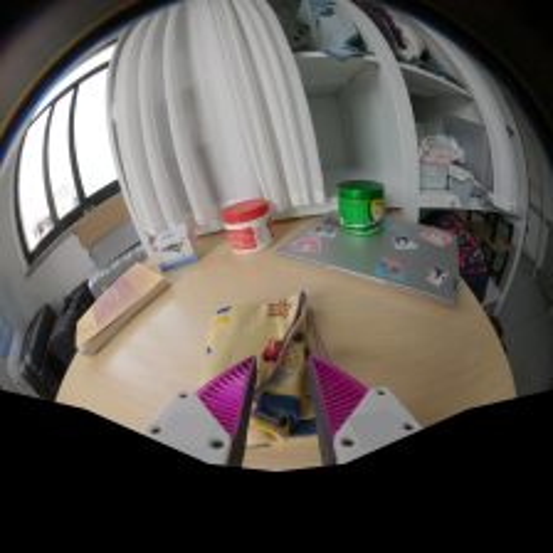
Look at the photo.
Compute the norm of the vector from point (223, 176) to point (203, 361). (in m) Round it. It comes to 0.42 meters.
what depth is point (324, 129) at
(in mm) Somewhere near 883 millimeters.
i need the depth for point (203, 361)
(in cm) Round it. 23 centimeters.
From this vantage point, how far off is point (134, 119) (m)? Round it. I'd say 0.32 meters.
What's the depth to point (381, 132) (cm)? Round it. Around 48 centimeters.
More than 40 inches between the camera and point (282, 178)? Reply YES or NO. NO
